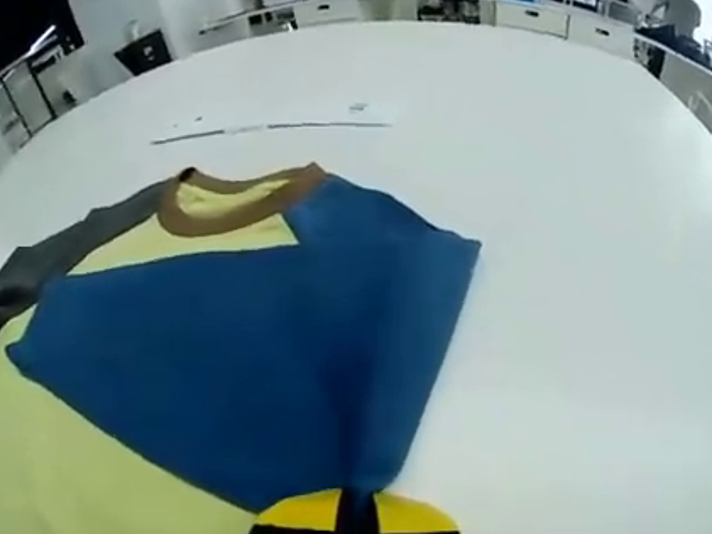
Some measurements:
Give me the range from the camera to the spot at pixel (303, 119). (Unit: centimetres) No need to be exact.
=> 32 cm
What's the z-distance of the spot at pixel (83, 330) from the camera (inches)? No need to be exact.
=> 7 in
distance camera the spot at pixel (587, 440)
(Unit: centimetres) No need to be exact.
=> 11 cm
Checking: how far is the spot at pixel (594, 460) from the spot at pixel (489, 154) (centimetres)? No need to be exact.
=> 21 cm
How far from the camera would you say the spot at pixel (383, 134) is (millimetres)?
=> 280 mm
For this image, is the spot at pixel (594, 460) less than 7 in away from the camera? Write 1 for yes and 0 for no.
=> 1
